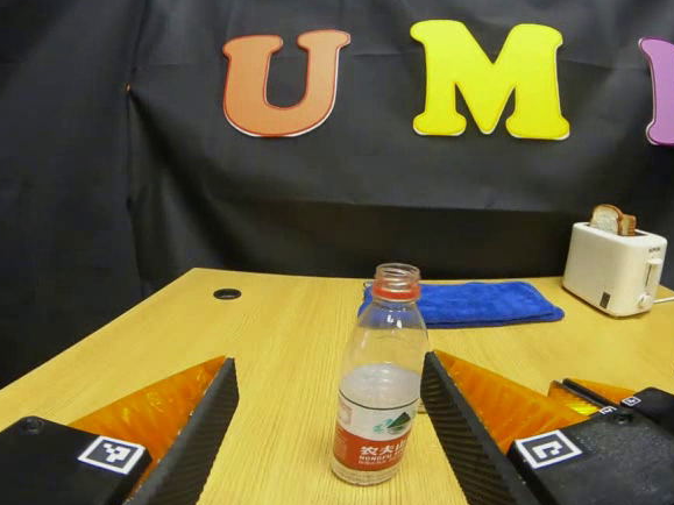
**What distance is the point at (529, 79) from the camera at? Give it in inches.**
around 23.9 in

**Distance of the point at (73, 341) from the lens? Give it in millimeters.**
around 679 mm

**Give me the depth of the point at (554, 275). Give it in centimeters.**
around 73.1 cm

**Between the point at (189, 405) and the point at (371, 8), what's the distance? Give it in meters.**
around 0.858 m

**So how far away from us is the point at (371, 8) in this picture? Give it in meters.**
around 0.645 m

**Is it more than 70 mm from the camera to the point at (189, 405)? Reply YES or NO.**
YES

